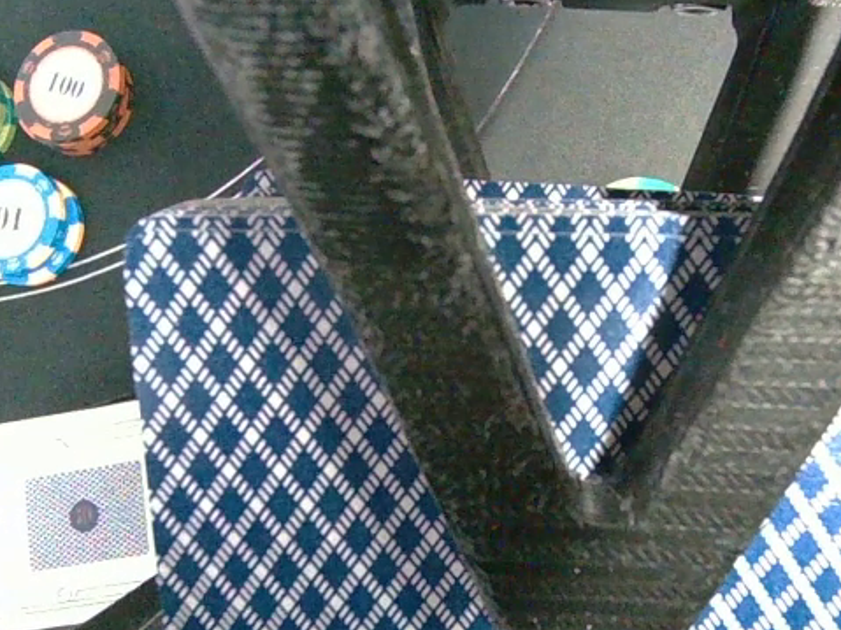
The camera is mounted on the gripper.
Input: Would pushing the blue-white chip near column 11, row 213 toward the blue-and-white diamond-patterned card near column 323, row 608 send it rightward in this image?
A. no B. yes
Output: B
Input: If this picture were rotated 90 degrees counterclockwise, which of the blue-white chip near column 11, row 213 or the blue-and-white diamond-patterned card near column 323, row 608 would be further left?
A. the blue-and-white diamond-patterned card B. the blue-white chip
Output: B
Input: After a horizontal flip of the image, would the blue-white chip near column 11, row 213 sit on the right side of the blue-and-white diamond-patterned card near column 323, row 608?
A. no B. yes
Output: B
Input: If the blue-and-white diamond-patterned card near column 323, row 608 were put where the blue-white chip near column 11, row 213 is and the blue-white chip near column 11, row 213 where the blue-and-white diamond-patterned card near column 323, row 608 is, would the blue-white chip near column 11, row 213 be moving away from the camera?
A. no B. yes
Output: A
